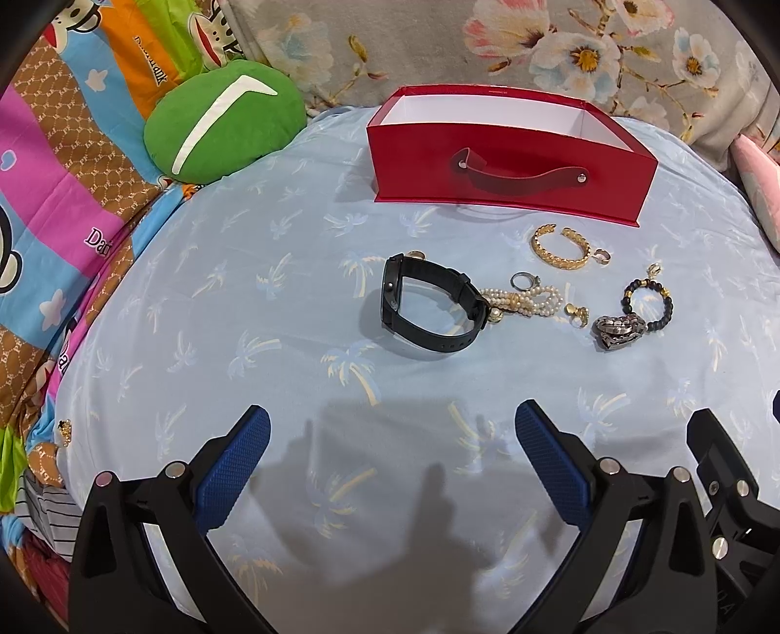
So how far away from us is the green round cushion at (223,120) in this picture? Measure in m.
Estimated at 0.433m.
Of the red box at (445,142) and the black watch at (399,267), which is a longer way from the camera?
The red box is farther.
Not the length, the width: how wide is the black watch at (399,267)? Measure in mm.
Around 72mm across.
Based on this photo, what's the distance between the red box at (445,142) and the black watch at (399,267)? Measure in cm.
Somewhere around 15.5cm.
